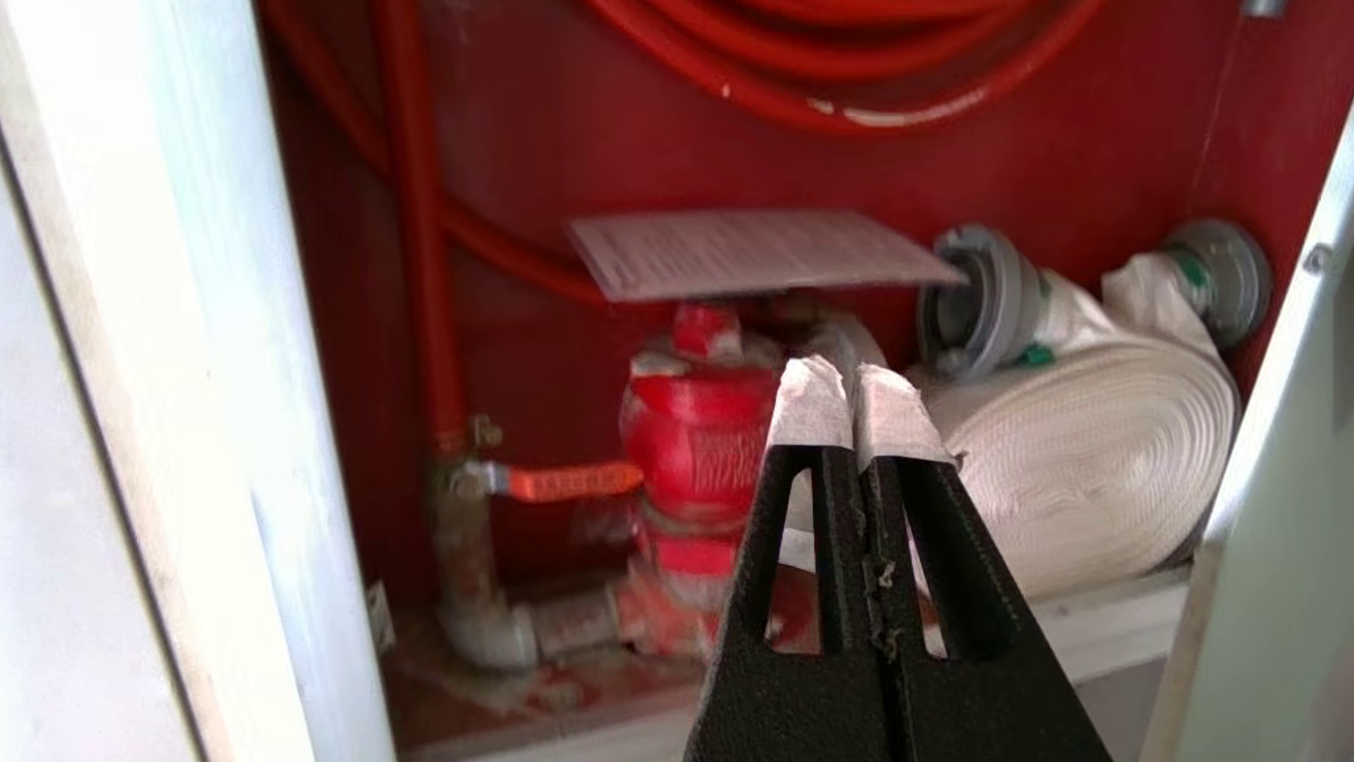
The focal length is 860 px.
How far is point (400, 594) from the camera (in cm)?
59.4
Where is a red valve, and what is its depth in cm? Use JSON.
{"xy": [701, 436], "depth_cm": 50.2}
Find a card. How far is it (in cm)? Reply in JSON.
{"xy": [752, 250], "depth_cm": 47.9}
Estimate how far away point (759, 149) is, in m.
0.566
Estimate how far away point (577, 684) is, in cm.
55.4
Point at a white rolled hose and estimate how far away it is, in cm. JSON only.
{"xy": [1090, 456], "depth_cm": 64.1}
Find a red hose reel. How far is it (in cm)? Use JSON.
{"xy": [839, 62], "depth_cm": 49.4}
